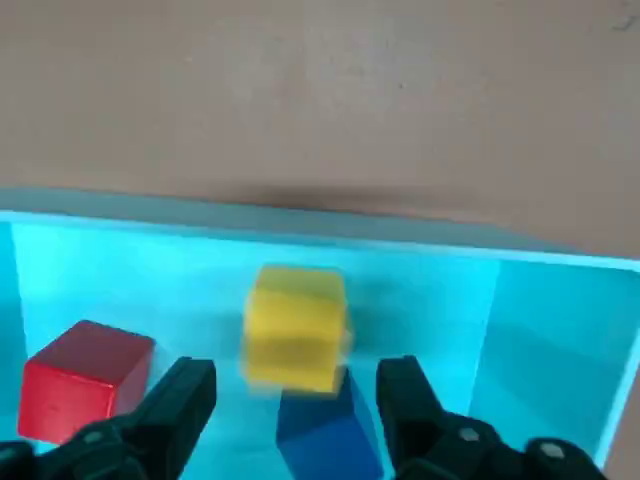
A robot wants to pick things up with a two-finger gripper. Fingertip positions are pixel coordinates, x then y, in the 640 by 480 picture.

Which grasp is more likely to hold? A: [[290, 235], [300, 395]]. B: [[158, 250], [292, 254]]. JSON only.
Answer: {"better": "A", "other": "slips"}

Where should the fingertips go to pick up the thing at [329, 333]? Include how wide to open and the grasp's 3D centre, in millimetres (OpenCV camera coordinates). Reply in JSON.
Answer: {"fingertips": [[231, 314], [360, 325]], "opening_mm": 66, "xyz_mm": [-14, 39, 197]}

